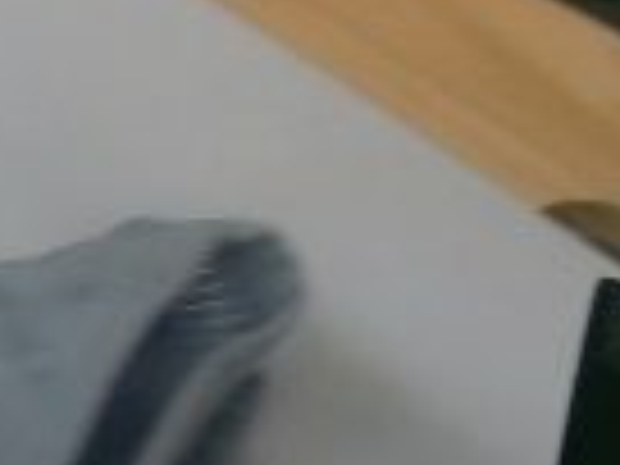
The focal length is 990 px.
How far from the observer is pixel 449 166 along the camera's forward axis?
278 millimetres

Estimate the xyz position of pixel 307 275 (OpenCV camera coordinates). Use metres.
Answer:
(-0.002, 0.011, 0.249)

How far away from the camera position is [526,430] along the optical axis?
238mm

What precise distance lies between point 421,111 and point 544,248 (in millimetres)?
66

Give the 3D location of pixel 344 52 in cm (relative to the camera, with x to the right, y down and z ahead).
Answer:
(0.9, -5.6, 32.3)

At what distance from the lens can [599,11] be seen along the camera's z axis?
4.370ft

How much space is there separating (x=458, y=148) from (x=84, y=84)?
0.111 m

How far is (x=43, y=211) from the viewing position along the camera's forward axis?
242mm

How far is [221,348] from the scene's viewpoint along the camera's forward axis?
0.622ft

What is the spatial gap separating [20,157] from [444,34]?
0.491 ft

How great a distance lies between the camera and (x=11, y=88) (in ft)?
0.863

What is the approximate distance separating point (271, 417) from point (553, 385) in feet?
0.219

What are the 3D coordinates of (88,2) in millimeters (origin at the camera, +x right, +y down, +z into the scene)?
(-65, -68, 288)

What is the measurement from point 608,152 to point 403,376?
0.382ft

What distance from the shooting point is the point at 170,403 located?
183 millimetres

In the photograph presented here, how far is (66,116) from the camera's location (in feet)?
0.857

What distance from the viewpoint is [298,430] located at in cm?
22.4
